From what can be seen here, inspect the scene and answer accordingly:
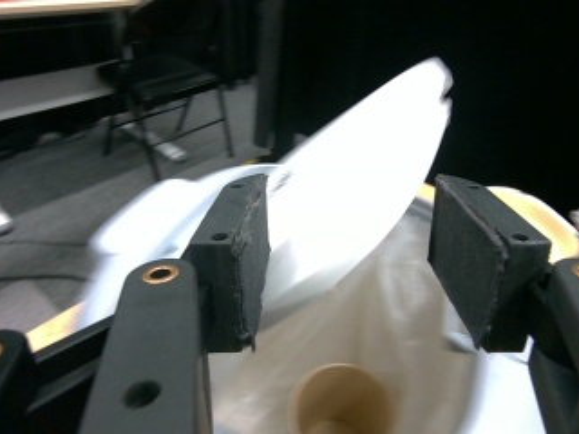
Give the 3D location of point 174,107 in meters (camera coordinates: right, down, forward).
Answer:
(-0.662, -0.637, 2.347)

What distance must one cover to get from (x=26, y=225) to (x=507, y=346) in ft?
6.14

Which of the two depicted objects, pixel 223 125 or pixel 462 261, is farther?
pixel 223 125

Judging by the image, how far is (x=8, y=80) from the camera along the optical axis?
168.1cm

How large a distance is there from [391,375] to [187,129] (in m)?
2.14

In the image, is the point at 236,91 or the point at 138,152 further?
the point at 236,91

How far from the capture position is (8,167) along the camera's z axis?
191.1 cm

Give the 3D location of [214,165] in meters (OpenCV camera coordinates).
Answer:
(-0.366, -0.255, 1.980)

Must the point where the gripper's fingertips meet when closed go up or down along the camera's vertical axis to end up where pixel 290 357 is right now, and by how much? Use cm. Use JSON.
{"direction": "down", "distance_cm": 11.2}

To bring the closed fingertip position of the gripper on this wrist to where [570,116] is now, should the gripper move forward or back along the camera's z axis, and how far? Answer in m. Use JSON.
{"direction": "forward", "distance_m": 0.778}

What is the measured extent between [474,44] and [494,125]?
23.0 cm

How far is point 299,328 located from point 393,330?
72 millimetres

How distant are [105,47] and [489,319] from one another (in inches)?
91.42

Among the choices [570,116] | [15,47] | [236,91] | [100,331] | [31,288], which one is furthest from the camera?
[236,91]

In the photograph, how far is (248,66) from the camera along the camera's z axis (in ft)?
7.86

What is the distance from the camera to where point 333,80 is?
5.227 feet

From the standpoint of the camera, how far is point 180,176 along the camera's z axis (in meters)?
1.89

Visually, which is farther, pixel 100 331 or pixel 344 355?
pixel 344 355

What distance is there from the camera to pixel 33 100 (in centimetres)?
174.4

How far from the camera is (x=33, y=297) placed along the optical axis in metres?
1.36

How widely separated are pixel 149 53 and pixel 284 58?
0.69 meters

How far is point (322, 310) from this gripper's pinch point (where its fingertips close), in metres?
0.20

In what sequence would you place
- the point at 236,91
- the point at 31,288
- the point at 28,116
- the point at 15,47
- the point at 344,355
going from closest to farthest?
the point at 344,355 → the point at 31,288 → the point at 15,47 → the point at 28,116 → the point at 236,91

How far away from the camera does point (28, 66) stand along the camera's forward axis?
5.953 ft

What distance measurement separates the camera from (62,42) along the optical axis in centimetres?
187.1

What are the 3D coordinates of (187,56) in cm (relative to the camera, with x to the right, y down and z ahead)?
(-47.4, -75.0, 188.1)

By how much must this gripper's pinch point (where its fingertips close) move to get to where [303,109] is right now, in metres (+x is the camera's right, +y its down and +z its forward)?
(0.049, -0.478, 1.655)
